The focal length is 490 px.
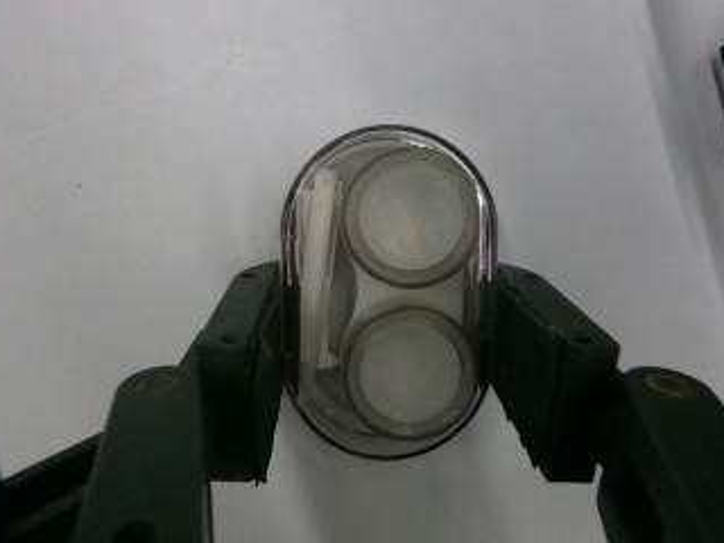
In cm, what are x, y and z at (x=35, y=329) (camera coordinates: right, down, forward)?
(-7.3, 1.3, 10.7)

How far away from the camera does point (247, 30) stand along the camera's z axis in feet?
0.340

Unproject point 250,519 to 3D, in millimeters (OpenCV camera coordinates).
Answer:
(-26, 58, 113)

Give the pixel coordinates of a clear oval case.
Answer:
(385, 297)

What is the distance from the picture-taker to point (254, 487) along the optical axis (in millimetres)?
112

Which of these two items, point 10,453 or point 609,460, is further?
point 10,453

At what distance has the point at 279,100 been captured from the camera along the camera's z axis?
0.345 feet

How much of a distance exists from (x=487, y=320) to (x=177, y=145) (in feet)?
0.242

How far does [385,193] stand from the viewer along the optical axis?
91 millimetres

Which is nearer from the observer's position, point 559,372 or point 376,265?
point 559,372

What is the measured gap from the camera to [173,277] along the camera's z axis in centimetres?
10.7

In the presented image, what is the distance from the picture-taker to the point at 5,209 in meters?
0.104

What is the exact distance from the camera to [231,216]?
0.107 meters

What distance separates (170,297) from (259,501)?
51 millimetres

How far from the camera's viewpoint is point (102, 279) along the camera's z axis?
10.6cm

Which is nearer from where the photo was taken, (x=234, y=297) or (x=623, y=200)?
(x=234, y=297)

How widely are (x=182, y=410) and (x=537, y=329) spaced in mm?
50

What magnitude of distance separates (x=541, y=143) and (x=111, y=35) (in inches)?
3.76
